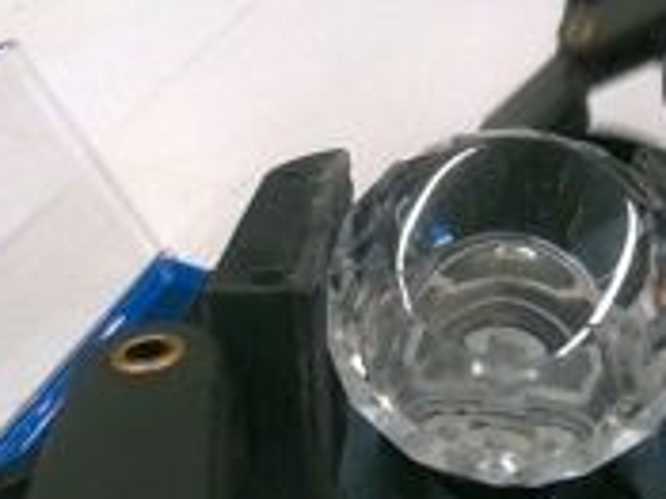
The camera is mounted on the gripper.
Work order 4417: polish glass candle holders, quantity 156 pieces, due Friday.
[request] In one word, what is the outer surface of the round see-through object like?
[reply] Faceted
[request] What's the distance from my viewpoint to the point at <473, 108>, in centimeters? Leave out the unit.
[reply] 37.4
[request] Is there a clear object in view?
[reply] Yes, there is a clear, round, glass-like object on the right.
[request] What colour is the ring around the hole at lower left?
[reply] Brass or gold.
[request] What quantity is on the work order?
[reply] 156 pieces
